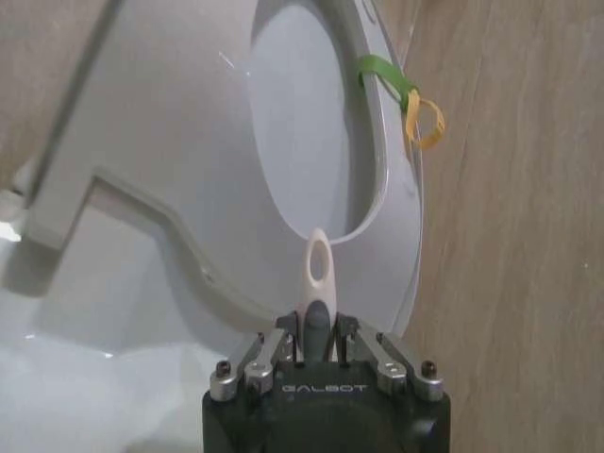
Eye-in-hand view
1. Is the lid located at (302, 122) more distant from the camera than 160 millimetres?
yes
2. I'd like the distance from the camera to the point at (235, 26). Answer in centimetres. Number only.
25.5
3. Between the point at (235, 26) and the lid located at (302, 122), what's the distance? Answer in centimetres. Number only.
15.8
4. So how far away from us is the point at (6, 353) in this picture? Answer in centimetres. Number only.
16.7
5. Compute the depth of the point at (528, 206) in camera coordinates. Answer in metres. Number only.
0.609
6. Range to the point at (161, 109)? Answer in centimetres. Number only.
22.8
